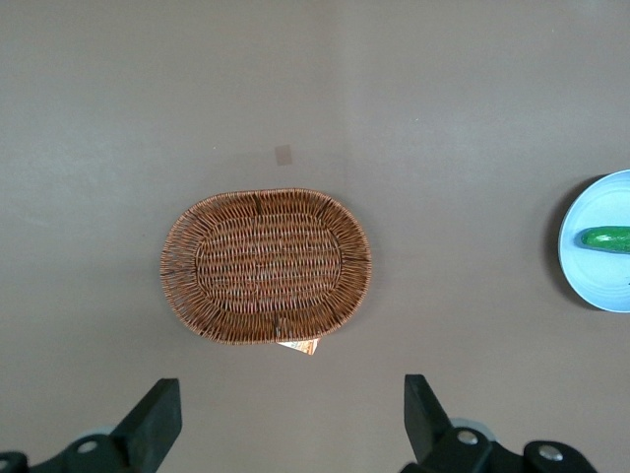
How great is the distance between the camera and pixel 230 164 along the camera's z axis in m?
0.562

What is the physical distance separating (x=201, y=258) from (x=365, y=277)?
0.246 metres

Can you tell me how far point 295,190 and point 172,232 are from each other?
0.182m

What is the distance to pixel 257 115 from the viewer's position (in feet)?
1.821

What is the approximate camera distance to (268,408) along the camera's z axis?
61.1cm

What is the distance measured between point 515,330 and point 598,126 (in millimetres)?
335

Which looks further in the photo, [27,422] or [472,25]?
[27,422]

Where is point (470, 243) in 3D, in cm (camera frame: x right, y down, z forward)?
(23.5, 0.3, 58.8)

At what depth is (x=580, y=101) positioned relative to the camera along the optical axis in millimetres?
567

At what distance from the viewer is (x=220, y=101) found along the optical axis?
0.551 m

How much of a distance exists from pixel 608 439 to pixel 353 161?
2.058ft

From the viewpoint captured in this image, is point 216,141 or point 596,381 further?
point 596,381

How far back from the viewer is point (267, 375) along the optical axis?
1.978 feet

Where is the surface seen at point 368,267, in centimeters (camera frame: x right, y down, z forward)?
(7.3, 3.7, 54.8)

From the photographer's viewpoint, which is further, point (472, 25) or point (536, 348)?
point (536, 348)

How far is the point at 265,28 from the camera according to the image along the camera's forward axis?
540mm

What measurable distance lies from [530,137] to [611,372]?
0.408 meters

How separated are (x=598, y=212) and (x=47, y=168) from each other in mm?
831

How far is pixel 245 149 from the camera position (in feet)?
1.839

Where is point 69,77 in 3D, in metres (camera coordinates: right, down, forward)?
(-0.354, -0.234, 0.540)

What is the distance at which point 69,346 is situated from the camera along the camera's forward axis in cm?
58.7
